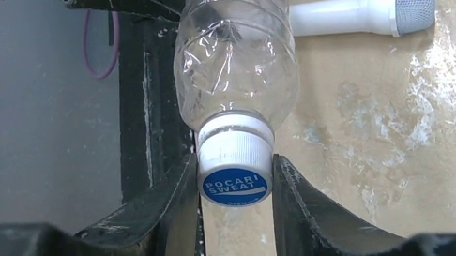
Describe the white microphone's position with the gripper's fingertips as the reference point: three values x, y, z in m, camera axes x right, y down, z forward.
[0.139, -0.113, 0.170]
